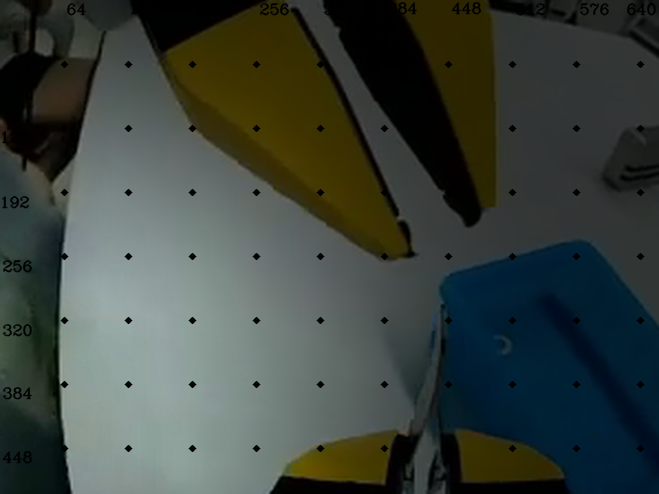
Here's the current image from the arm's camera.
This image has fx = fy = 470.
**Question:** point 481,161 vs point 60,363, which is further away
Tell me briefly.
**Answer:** Point 60,363.

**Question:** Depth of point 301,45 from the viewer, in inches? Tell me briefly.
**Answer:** About 2.6in.

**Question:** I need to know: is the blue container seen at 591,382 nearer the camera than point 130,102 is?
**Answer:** Yes

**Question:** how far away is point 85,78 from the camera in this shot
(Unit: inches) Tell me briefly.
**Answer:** Its depth is about 28.0in.

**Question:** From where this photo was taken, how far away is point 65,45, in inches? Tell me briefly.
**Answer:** 30.6in.

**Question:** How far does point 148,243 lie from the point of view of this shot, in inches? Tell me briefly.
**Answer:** That's 11.9in.

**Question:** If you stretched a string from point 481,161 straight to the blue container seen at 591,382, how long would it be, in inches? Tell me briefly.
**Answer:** approx 9.9in

